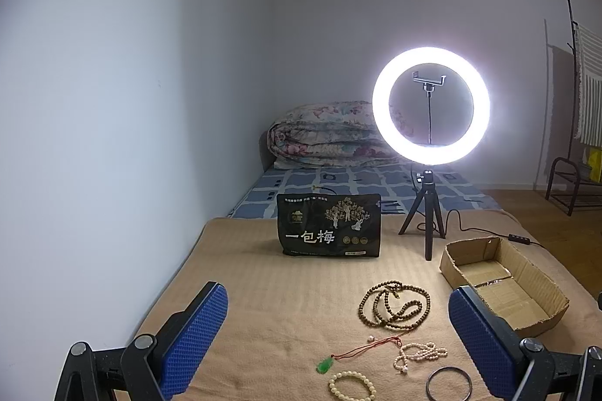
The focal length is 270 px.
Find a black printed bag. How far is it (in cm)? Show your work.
Pixel: (316, 223)
Endpoints: (278, 224), (380, 225)
Apparent span = √((380 − 278)² + (225 − 224)²) = 102 px
True span ≈ 22.9 cm
Distance from the camera = focal length × true span ÷ apparent span = 270 × 22.9 ÷ 102 = 60.6 cm
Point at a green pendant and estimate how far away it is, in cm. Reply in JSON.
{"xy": [325, 364], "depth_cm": 34.6}
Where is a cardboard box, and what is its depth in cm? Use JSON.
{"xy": [519, 293], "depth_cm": 43.4}
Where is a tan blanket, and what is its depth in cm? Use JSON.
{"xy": [251, 397], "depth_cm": 28.8}
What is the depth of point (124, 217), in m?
0.382
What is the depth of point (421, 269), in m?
0.556
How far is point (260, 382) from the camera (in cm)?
31.2
